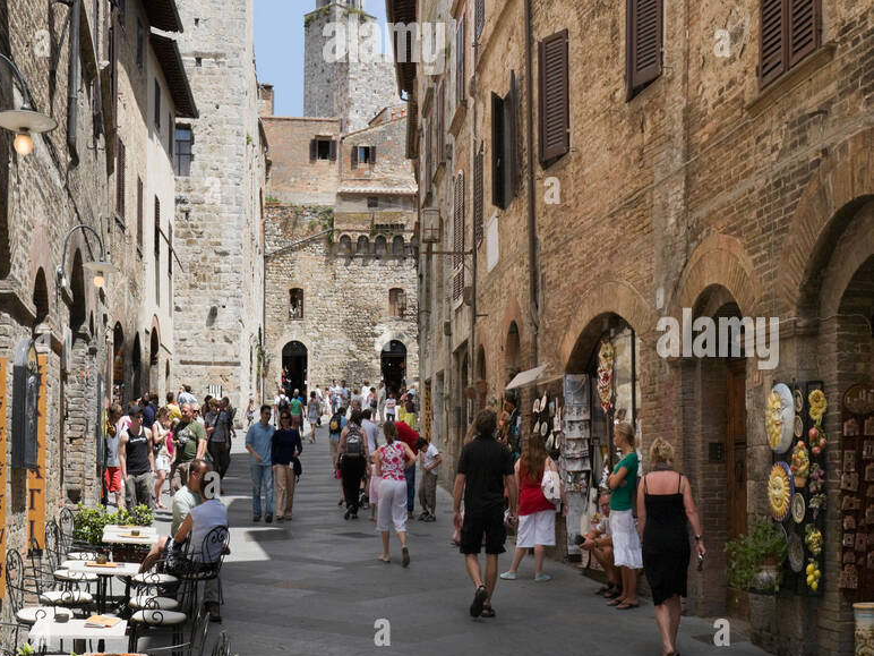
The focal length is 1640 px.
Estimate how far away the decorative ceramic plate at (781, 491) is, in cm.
1041.4
